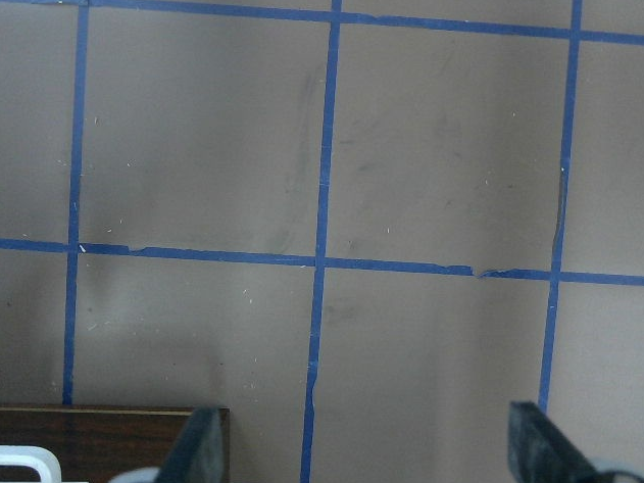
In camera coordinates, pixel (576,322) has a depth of 47.7 centimeters.
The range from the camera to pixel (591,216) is 47.1 centimeters.
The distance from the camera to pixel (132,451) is 45.7 centimeters.
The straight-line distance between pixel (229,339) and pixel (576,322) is 35.1 centimeters.
